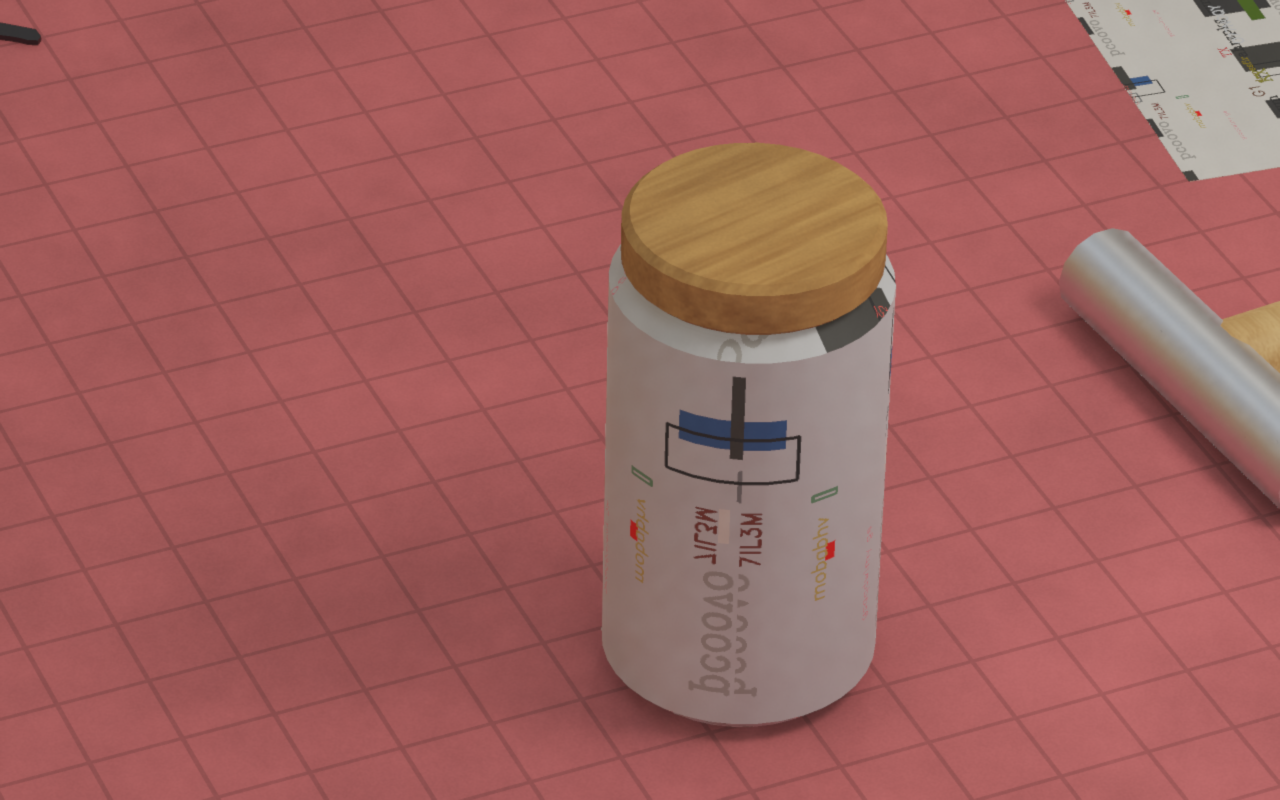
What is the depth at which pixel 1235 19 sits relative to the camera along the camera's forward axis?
169.8 centimetres

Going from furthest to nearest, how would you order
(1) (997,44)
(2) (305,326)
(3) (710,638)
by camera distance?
(1) (997,44) > (2) (305,326) > (3) (710,638)

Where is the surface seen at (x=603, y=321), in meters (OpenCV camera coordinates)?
(-0.010, -0.022, 1.565)

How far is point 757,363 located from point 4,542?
0.242 metres

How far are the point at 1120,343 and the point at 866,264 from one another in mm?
206

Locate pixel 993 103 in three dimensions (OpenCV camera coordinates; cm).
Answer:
(10.5, -8.8, 165.8)

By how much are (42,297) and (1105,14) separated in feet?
1.143

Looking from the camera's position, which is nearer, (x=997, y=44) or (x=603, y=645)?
(x=603, y=645)

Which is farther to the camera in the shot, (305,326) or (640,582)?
(305,326)

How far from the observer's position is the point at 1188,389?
1515 mm

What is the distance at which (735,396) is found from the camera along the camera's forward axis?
1353 millimetres

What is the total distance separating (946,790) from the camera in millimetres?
1405

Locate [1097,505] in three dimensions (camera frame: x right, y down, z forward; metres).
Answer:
(0.124, 0.028, 1.501)

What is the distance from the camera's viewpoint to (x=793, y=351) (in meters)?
1.349

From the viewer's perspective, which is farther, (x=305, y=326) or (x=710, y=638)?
(x=305, y=326)

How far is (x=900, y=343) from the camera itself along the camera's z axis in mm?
1559

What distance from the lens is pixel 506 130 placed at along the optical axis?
164.2cm

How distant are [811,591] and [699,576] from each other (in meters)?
0.029

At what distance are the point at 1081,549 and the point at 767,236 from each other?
0.175 metres

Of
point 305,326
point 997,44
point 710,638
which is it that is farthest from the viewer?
point 997,44

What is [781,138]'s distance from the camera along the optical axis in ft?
5.384

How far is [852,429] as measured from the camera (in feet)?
4.502

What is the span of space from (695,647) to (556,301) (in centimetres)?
19.6
